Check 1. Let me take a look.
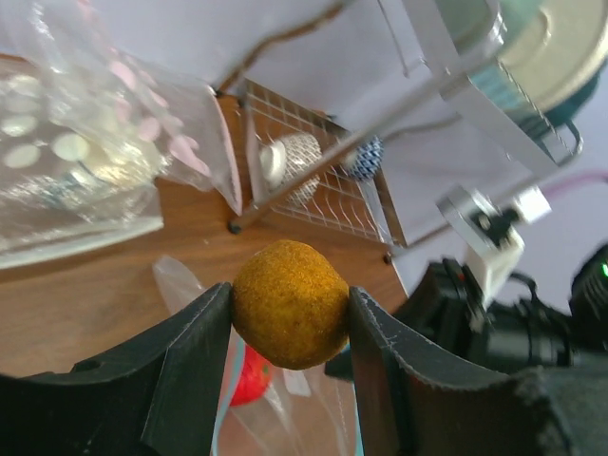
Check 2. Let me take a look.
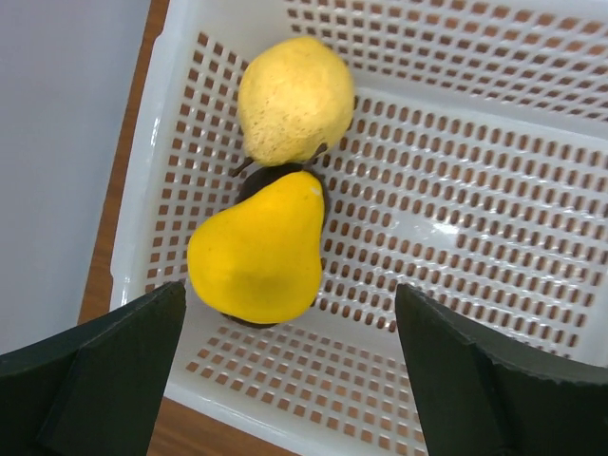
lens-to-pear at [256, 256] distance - 19.5 centimeters.
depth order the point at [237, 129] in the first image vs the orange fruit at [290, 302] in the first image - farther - The point at [237, 129] in the first image.
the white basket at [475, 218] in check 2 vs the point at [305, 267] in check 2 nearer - The point at [305, 267] in check 2.
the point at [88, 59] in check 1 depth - 32.6 centimeters.
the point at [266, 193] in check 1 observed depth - 53.2 centimeters.
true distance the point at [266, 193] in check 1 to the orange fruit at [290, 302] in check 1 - 41.6 centimeters.
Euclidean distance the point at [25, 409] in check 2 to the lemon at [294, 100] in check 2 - 19.0 centimeters.
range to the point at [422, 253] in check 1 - 85.8 centimeters.
